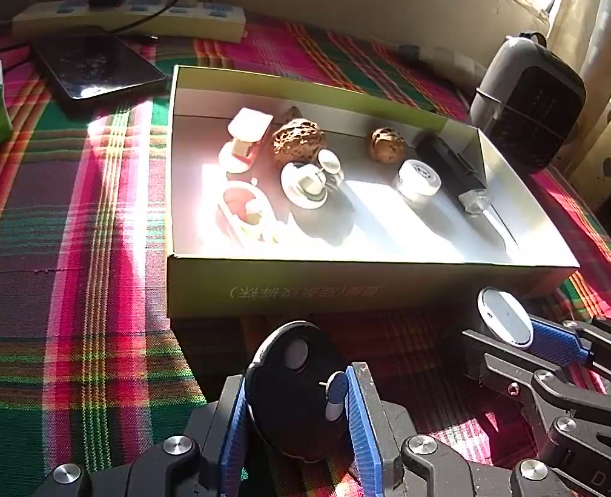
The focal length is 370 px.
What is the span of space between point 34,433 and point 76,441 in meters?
0.02

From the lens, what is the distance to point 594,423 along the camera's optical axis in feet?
0.27

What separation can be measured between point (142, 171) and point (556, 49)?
64.6cm

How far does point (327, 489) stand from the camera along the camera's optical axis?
10.8cm

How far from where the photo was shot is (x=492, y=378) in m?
0.13

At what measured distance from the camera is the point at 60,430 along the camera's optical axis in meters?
0.09

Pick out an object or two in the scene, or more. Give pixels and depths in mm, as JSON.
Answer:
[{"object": "open cardboard box", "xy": [359, 279], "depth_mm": 137}, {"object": "plaid cloth", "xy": [26, 322], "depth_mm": 110}, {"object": "black round disc", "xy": [293, 382], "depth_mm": 107}, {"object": "phone", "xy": [96, 70], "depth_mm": 221}]

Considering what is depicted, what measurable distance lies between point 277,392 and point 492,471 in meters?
0.06

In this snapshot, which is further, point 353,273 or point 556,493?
point 353,273

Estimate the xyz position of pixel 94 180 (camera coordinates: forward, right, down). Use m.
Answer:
(0.164, -0.106, -0.036)

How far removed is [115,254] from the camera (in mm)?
142

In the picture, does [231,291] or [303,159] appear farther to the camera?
[303,159]

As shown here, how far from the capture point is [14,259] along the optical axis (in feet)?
0.40

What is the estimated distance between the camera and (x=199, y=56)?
11.22 inches

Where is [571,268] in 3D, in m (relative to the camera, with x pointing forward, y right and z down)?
(0.196, 0.171, 0.009)

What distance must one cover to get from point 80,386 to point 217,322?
0.187ft

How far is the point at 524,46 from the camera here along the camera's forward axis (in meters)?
0.26

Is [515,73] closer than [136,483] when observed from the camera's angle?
No
